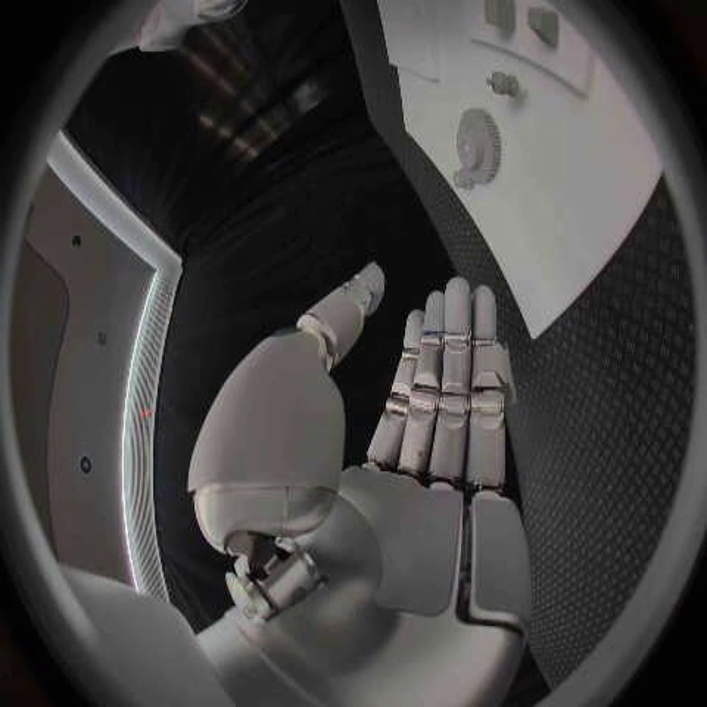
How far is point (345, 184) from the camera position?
3.946 feet

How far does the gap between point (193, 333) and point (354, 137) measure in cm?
175.9

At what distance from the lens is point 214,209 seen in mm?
1139

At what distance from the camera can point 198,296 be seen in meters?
1.300

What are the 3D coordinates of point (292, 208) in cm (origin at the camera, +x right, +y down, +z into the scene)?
(-45.3, -82.7, 124.2)

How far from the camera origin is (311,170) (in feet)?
4.079

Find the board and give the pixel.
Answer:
(589,206)

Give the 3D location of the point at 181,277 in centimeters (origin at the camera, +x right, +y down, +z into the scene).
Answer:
(-144.7, -50.8, 124.8)

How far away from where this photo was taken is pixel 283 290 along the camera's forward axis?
3.989 ft

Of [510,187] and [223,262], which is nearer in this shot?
[510,187]

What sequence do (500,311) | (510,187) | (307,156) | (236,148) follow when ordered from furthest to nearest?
(307,156)
(236,148)
(500,311)
(510,187)

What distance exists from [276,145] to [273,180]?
0.230 m

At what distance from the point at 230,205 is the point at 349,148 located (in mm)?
968

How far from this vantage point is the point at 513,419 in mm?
222

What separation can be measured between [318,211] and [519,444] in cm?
141.1

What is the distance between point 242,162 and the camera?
1.014 meters

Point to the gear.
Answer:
(472, 143)

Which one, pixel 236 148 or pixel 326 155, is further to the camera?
pixel 326 155

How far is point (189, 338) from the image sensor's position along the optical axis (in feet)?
4.240
